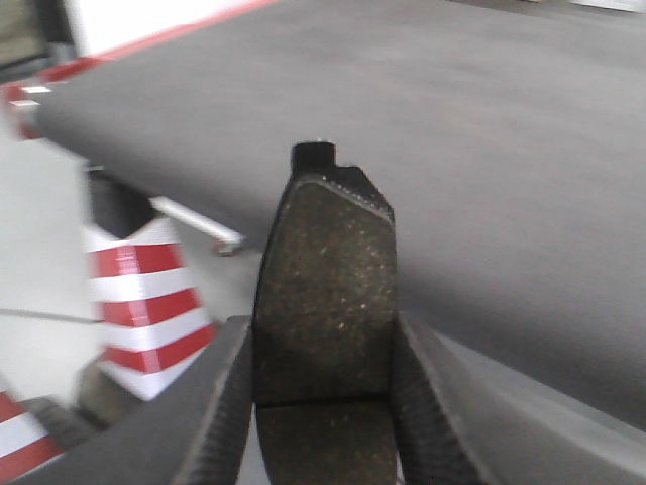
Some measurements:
Check whether the distance from the camera to point (631,365) is below 60 centimeters.

Yes.

Does the gap between the lens and point (596,307) exceed 20 centimeters?

Yes.

Depth difference? point (26,195) vs. point (292,244). Report lengths in cm. No need to be exact. Tell me briefly.

Seen from the camera, point (26,195) lies further off than point (292,244) by about 182 centimeters.

Which one is farther, camera-wise: point (572,98) or point (147,18)? Tell me briefly.

Between point (572,98) and point (147,18), the object deeper in the scene is point (147,18).

Range to point (105,401)? Report lengths in cm. No need to be exact. Tell me briefly.

In this image, the depth of point (105,401) is roughly 122 centimeters.

Checking: how far is point (572,98) from point (26,195)? Report lengths in cm. No need to be exact. Tell me briefly.

The distance of point (572,98) from point (26,195) is about 191 centimeters.

